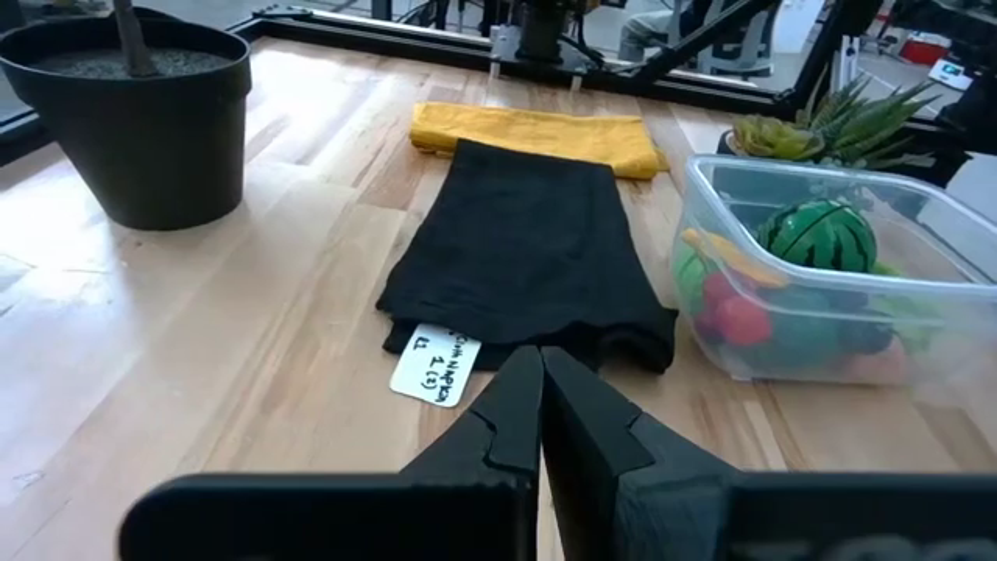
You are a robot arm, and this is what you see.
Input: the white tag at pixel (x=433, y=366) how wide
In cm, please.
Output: Somewhere near 3.6 centimeters.
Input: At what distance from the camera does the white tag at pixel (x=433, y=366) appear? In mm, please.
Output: About 254 millimeters.
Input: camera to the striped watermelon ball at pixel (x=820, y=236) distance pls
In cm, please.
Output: Looks like 27.9 centimeters.
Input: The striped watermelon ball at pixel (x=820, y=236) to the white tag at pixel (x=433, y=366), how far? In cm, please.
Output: approx 22.4 centimeters
